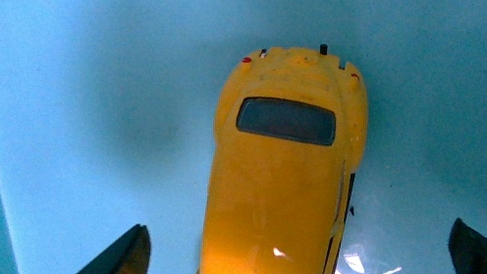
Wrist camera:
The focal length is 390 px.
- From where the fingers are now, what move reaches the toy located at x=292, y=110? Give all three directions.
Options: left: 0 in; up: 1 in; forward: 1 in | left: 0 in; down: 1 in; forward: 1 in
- left: 0 in; up: 1 in; forward: 1 in
